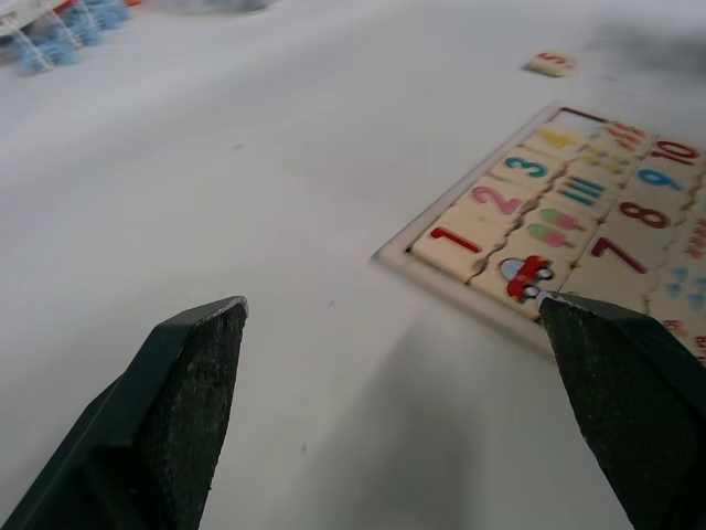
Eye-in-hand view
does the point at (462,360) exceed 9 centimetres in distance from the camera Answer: Yep.
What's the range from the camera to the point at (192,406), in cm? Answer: Approximately 7.0 centimetres.
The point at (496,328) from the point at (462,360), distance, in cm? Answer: Approximately 1.9 centimetres.
